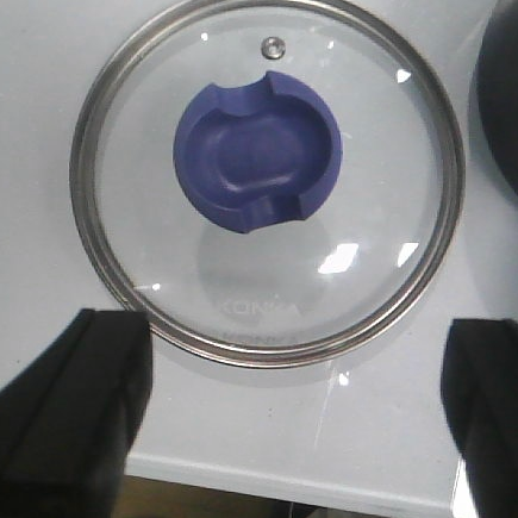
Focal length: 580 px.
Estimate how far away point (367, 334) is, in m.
0.25
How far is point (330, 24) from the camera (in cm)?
27.1
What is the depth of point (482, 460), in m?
0.09
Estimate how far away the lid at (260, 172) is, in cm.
25.9
